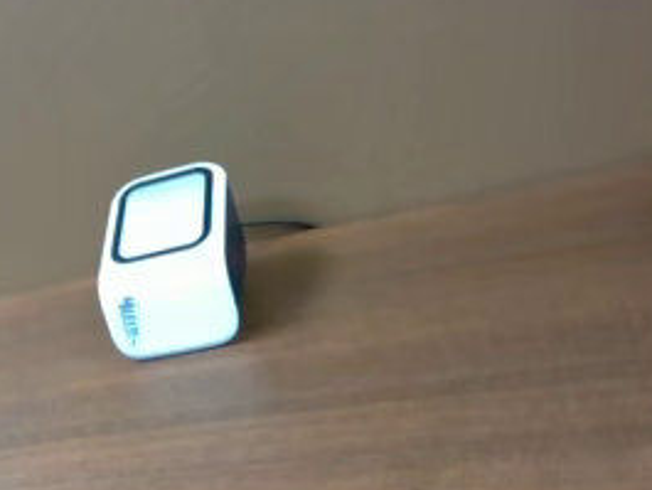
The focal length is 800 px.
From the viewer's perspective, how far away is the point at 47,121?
0.617m

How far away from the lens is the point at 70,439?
46.5 centimetres

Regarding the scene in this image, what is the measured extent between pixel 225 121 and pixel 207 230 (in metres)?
0.121

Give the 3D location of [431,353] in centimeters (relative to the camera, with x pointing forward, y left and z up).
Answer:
(46.2, -5.6, -6.0)

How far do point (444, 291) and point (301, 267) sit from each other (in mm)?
121

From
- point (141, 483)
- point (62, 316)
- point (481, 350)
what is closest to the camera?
point (141, 483)

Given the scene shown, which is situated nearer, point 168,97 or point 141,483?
point 141,483

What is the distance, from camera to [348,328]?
0.503 metres

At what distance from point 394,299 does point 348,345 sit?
0.180 feet

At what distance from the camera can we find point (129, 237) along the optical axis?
0.538 meters

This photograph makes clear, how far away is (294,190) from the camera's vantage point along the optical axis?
636 mm

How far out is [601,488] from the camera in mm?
349

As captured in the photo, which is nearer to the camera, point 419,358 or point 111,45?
point 419,358

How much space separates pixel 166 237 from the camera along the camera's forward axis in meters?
0.527

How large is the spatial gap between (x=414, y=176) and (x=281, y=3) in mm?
161

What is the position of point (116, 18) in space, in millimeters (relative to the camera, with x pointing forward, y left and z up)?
(578, 155, 168)

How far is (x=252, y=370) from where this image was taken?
0.487 meters

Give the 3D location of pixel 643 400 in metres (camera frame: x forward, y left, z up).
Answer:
(0.391, -0.139, -0.070)

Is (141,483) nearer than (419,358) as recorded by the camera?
Yes

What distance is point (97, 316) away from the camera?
23.96 inches

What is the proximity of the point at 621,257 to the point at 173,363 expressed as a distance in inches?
10.86

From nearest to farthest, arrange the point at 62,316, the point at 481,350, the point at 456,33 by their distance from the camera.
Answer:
the point at 481,350 → the point at 456,33 → the point at 62,316

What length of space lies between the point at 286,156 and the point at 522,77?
173 millimetres
